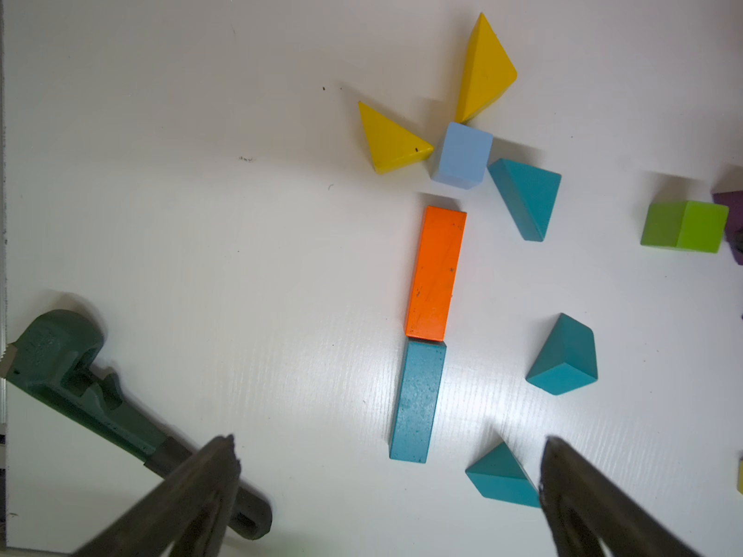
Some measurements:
[request] hey which is further back, the teal wedge at [528, 198] or the teal bar at [419, 400]
[reply] the teal bar
[request] Is the teal bar at [419, 400] small enough across to fit a 0.06 m opening? Return a boolean.
[reply] true
[request] Give me the range from the camera to the pale-blue cube at [463, 154]. Measure in m.
[reply] ~0.197 m
[request] From the image, estimate how long the teal bar at [419, 400] really is. Measure in m.
[reply] ~0.091 m
[request] What's the camera's distance to the orange bar at [435, 272] (m)?
[reply] ~0.222 m
